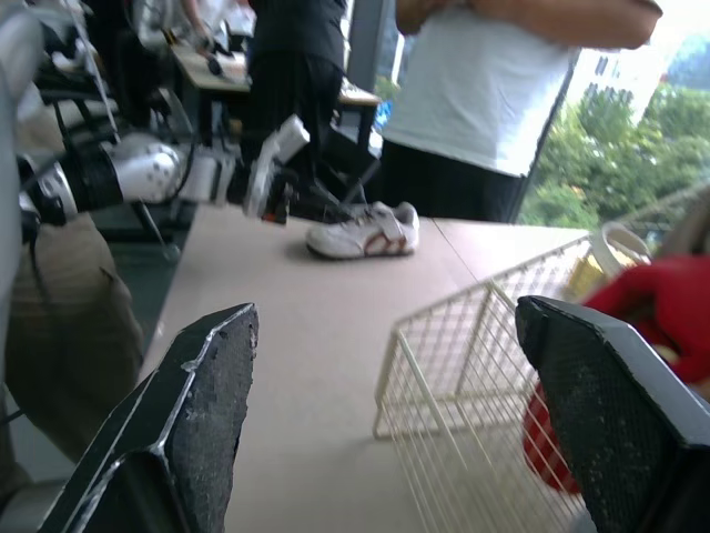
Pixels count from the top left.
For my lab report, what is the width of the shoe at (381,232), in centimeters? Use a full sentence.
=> The shoe at (381,232) is approximately 6.4 cm in width.
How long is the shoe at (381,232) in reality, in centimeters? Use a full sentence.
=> The object referred to as the shoe at (381,232) is roughly 15.2 cm long.
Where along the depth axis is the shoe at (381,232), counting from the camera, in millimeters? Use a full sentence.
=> The camera sees the shoe at (381,232) at a depth of 572 mm.
